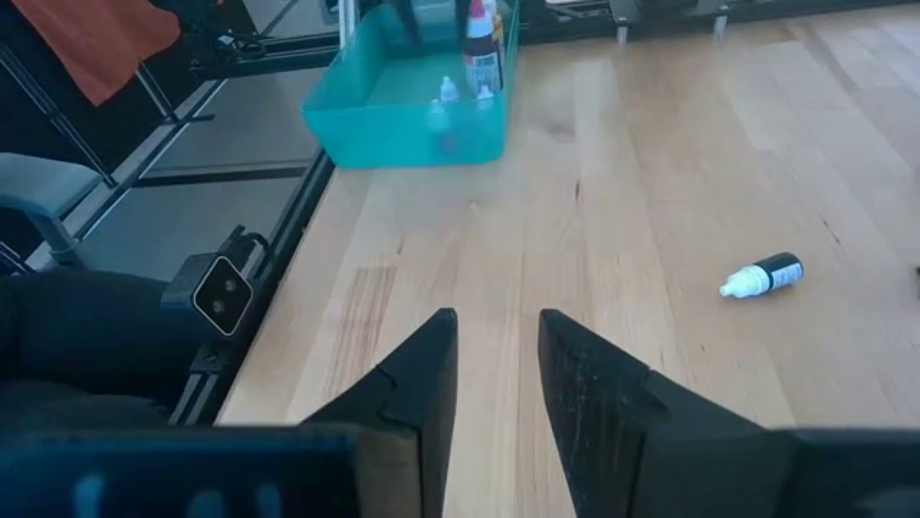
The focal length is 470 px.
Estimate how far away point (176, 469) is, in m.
0.03
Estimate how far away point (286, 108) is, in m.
2.41
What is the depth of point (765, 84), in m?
0.44
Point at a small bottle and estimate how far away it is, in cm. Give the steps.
Pixel: (774, 272)
Edges: (721, 290), (801, 263)
Span in the image = √((801 − 721)² + (290 − 263)²) = 84 px
Physical span ≈ 5.0 cm
Distance = focal length × physical span ÷ span in the image = 470 × 5.0 ÷ 84 = 28.0 cm
